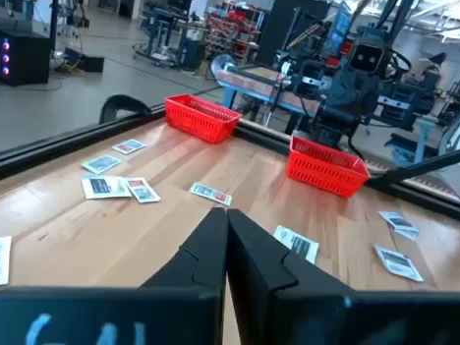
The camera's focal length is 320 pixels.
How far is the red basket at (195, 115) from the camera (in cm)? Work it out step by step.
Real span ~ 15.6 cm
Opposite edges: (165, 103), (232, 131)
Span in pixels = sqrt((232 - 165)**2 + (131 - 103)**2) = 73 px
Depth = focal length * real span / span in pixels = 320 * 15.6 / 73 = 68.4 cm
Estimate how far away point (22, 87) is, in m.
2.784
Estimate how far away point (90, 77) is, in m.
3.507
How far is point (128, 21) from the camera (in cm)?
430.4
